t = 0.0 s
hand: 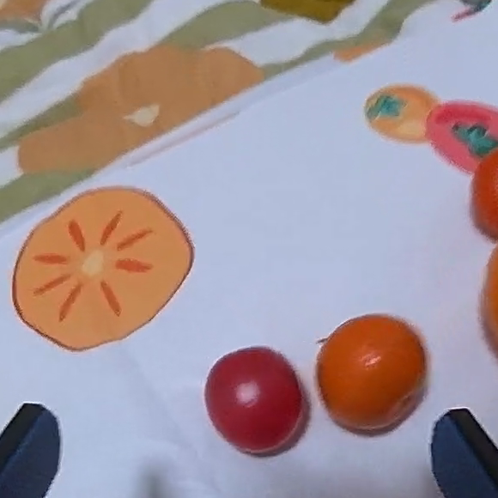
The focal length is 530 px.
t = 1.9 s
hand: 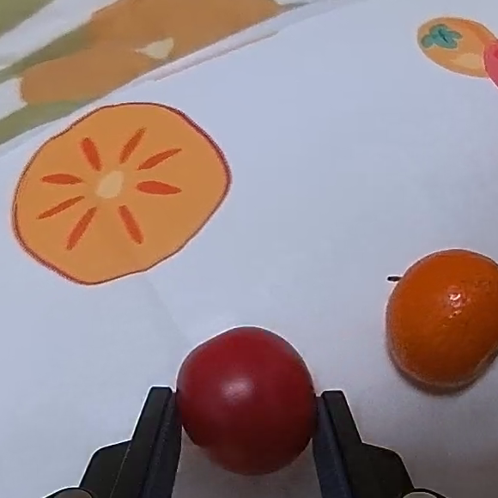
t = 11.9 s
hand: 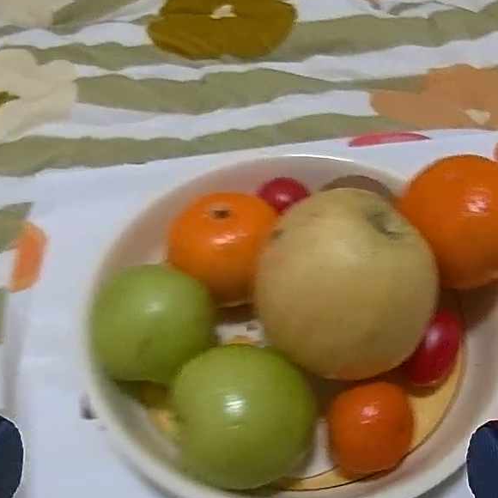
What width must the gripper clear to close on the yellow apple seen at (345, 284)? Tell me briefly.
68mm wide.
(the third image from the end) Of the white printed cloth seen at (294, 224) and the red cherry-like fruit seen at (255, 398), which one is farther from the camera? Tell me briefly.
The white printed cloth is the more distant one.
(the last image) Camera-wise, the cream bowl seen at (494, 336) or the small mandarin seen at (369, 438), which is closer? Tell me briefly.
The closer one is the small mandarin.
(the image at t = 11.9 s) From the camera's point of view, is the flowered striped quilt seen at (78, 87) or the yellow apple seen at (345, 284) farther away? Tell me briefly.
I'd go with the flowered striped quilt.
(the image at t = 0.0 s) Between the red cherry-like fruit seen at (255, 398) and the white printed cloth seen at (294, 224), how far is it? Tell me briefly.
About 90mm apart.
